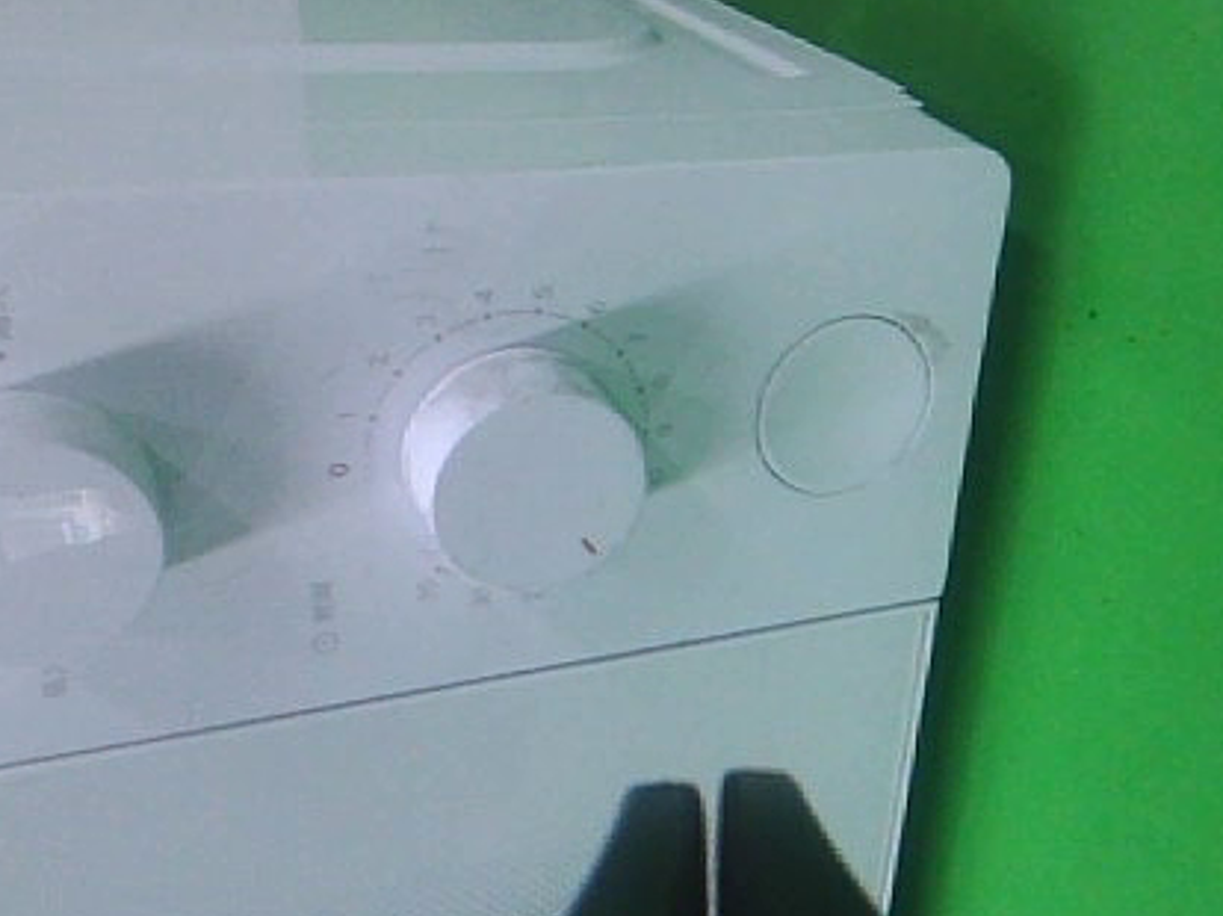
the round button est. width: 3 centimetres
